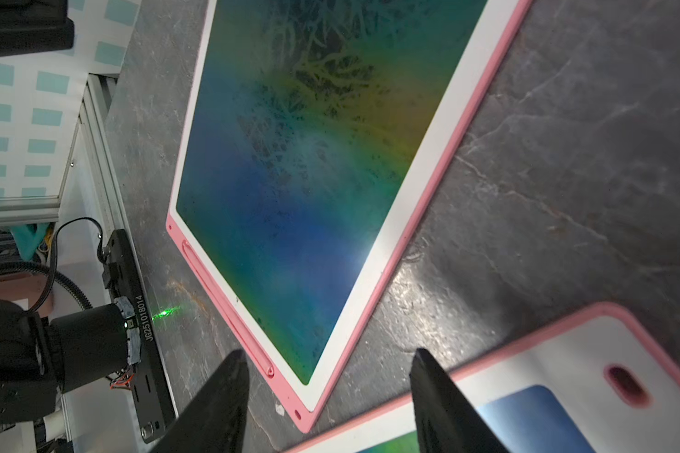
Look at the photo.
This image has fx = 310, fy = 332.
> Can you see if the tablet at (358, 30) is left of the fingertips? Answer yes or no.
no
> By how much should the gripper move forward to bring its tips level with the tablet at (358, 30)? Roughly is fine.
4 in
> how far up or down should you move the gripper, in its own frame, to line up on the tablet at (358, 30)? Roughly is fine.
4 in up
